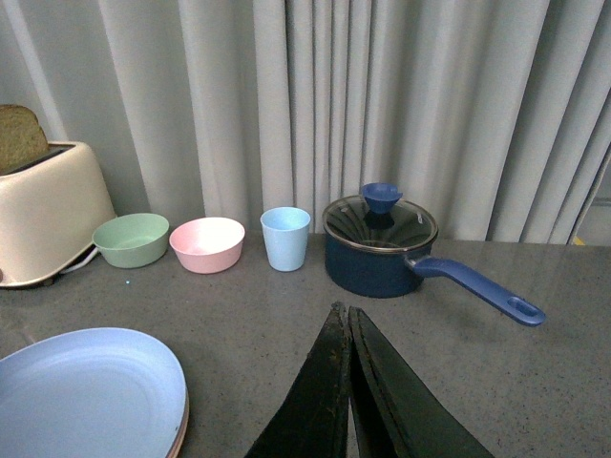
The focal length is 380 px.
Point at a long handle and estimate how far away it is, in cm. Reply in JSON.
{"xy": [477, 287], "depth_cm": 40.5}
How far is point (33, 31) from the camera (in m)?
0.550
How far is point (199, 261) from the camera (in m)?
0.567
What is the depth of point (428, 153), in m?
0.617
